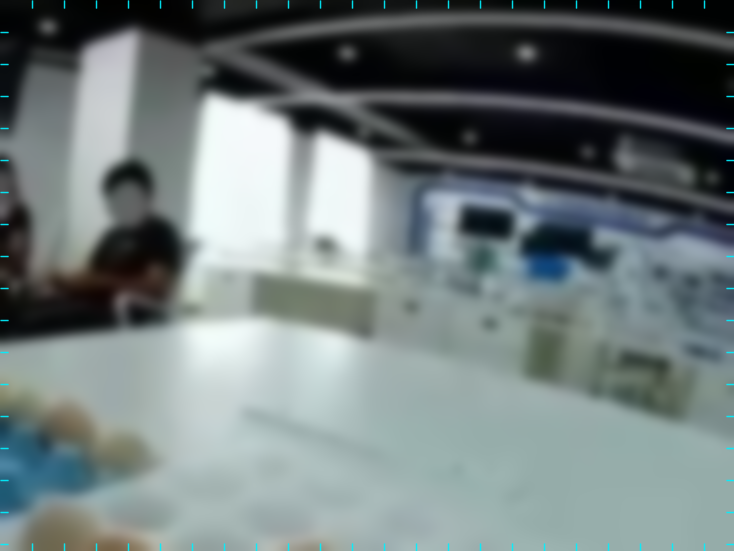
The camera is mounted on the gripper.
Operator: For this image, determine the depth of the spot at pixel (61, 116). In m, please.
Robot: 4.83
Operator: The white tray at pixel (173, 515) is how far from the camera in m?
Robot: 0.29
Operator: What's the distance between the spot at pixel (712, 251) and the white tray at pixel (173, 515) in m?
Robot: 7.47
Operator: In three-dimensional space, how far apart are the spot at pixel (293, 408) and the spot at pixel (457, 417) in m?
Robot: 0.20
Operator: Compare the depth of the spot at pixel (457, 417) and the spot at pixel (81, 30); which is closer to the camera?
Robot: spot at pixel (457, 417)
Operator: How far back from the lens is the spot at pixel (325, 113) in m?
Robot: 6.49
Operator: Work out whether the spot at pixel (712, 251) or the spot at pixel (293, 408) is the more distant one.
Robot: spot at pixel (712, 251)
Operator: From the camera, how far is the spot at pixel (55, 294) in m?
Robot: 2.22
